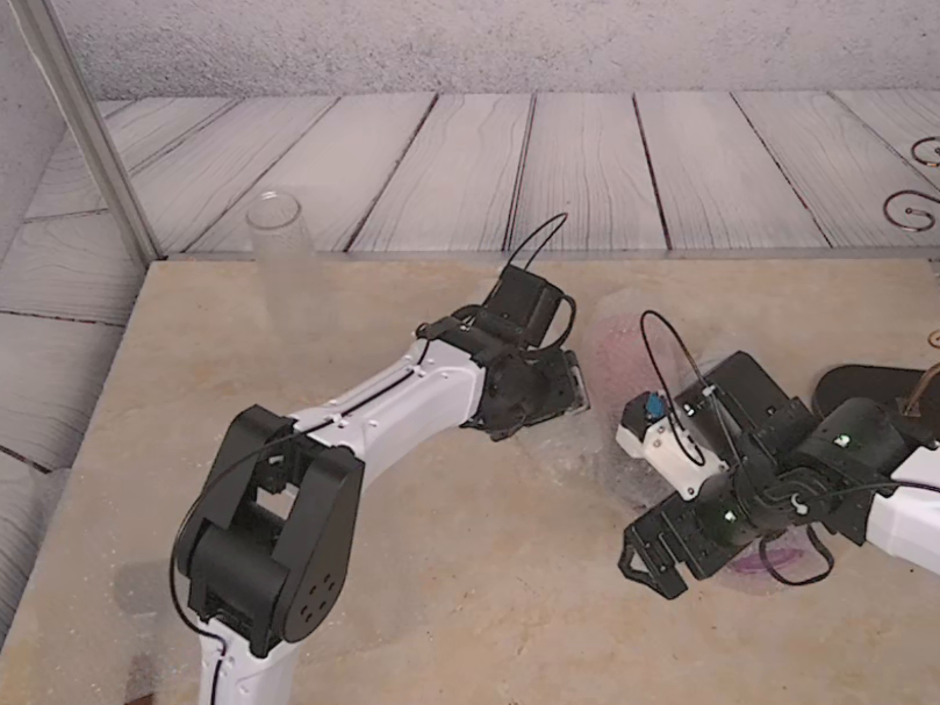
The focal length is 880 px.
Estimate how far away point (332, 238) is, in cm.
126.1
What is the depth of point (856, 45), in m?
1.036
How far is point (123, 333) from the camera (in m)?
1.159
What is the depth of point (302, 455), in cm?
57.0
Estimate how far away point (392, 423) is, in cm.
60.8
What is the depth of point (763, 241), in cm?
126.6
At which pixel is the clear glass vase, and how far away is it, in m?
(284, 250), 1.024 m
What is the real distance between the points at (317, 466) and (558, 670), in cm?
44.8
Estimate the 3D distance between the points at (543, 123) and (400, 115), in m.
0.181
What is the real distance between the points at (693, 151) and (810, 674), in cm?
63.9
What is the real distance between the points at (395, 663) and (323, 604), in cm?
34.8
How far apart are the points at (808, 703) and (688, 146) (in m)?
0.669
